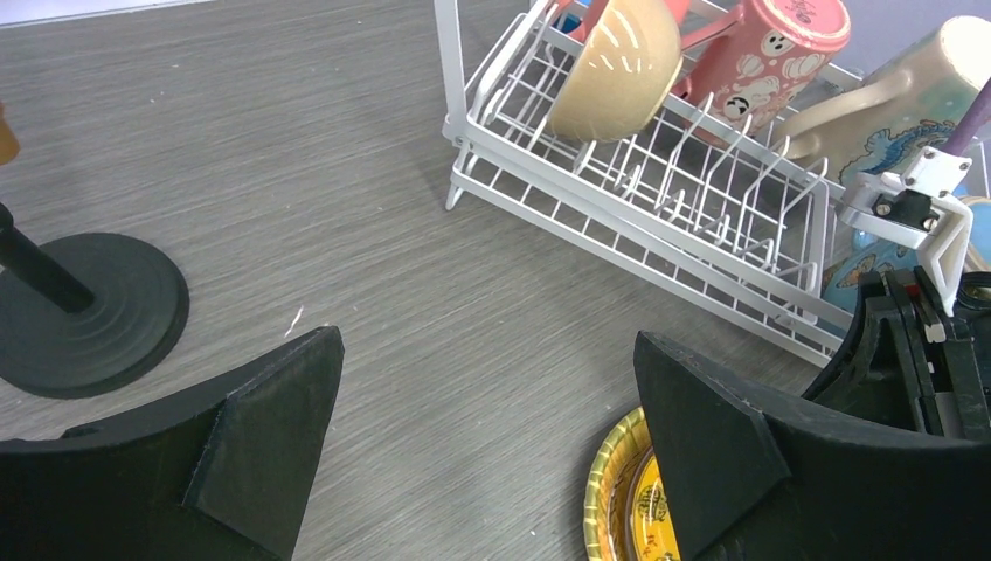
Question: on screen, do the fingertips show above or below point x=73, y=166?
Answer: Below

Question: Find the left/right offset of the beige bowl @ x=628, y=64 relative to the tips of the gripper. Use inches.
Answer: 3.3in to the right

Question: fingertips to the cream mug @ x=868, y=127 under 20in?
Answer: Yes

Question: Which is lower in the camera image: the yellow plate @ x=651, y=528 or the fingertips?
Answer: The yellow plate @ x=651, y=528

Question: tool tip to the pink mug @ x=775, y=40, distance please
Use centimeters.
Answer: About 36.2cm

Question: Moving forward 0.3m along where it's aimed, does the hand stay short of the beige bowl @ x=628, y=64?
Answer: No

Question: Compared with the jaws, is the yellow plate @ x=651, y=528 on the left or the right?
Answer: Right

